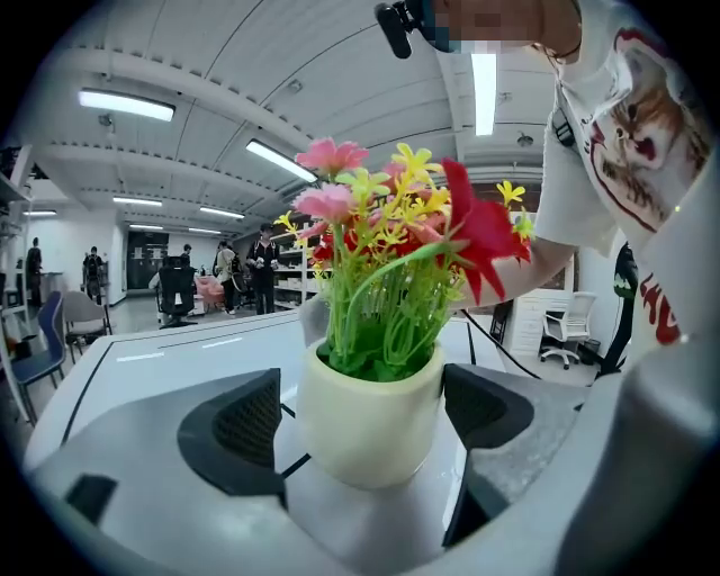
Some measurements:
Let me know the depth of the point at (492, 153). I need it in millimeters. The camera is 1894 millimeters from the point at (492, 153).
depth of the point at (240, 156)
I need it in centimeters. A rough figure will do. 218 centimeters or so.
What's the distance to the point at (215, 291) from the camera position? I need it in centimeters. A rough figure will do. Approximately 343 centimeters.
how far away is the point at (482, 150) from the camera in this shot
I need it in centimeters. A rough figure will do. I'd estimate 189 centimeters.
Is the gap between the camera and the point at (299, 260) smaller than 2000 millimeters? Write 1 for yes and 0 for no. 0
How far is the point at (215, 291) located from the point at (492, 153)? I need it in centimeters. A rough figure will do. Roughly 629 centimeters.
